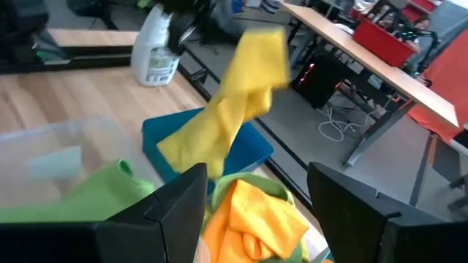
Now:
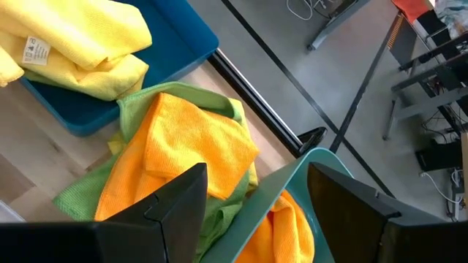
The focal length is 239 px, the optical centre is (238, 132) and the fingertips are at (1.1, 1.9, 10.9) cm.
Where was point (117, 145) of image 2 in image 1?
[207, 213]
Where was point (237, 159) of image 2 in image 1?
[292, 230]
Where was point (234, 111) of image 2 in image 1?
[287, 196]
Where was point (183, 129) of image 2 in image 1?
[253, 204]
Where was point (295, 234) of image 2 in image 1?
out of view
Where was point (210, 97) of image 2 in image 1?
[270, 185]
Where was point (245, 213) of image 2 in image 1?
out of view
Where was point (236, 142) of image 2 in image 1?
[290, 218]
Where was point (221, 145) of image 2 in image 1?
[279, 218]
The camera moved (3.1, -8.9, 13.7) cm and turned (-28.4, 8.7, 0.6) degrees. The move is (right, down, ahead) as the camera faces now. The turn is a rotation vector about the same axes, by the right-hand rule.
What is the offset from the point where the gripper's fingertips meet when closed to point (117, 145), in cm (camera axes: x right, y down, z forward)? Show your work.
Same point in image 1: (207, 213)
Lens distortion: small
With the camera's turn undone = (207, 213) rotated by (28.4, -8.7, -0.6) degrees = (171, 92)
Disparity in x = 171 − 117 = 54 px
Pixels from centre = 171 − 238 = -67 px
Depth = (focal length × move right − pixels from centre × move ahead) / disparity = (239 × 3.1 − (-67) × 13.7) / 54 = (740.9 − (-917.9)) / 54 = 1658.8 / 54 = 30.7 cm
Right of the camera ≈ -15.7 cm
Down from the camera ≈ 1.7 cm
From the fingertips = (right, down, depth) − fingertips = (-15.7, 1.7, 30.7) − (1.1, 1.9, 10.9) = (-16.8, -0.2, 19.8) cm
Would closing now pinch that exact spot? no
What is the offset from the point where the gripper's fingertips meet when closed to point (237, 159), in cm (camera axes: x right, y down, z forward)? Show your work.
Same point in image 1: (292, 230)
Lens distortion: small
With the camera's turn undone = (292, 230) rotated by (28.4, -8.7, -0.6) degrees = (252, 105)
Disparity in y = 105 − 159 = -54 px
Pixels from centre = 105 − 132 = -27 px
Depth = (focal length × move down − pixels from centre × move ahead) / disparity = (239 × (-8.9) − (-27) × 13.7) / (-54) = (-2127.1 − (-369.9)) / (-54) = -1757.2 / (-54) = 32.5 cm
Right of the camera = (x − centre x) × depth / focal length = (237 − 238) × 32.5 / 239 = -0.1 cm
Down from the camera = (y − centre y) × depth / focal length = (159 − 132) × 32.5 / 239 = 3.7 cm
From the fingertips = (right, down, depth) − fingertips = (-0.1, 3.7, 32.5) − (1.1, 1.9, 10.9) = (-1.2, 1.8, 21.6) cm
Would closing now pinch that exact spot? no
